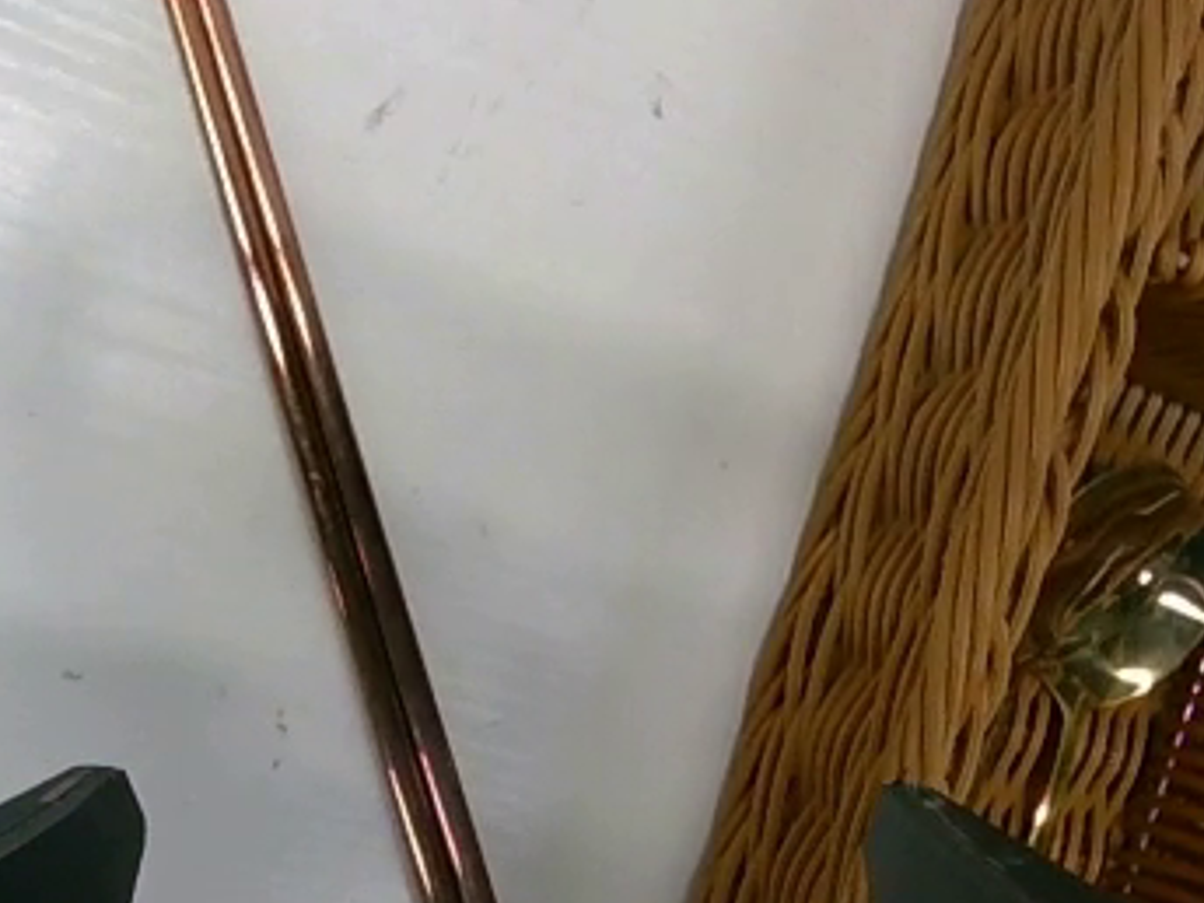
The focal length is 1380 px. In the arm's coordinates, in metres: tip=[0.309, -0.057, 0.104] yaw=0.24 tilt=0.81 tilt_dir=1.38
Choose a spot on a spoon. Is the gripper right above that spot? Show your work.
Spoon: pixel (1142, 568)
Spot straight below the gripper: (292, 668)
Gap right in the image ~ 0.152 m
Gap up in the image ~ 0.015 m
Image right, in the arm's axes = (cos(yaw), sin(yaw)) = (cos(0.24), sin(0.24)) = (0.971, 0.238)
Image up, in the arm's axes = (-sin(yaw), cos(yaw)) = (-0.238, 0.971)
Move = gap right * image right + gap up * image up = 0.152 * (0.971, 0.238) + 0.015 * (-0.238, 0.971) = (0.144, 0.051) m
New position = tip + move = (0.309, -0.057) + (0.144, 0.051) = (0.453, -0.006) m
Length of the move = sqrt(0.144**2 + 0.051**2) = 0.153 m
Lined up (within 0.02 m)? 0.153 >= 0.02, so no
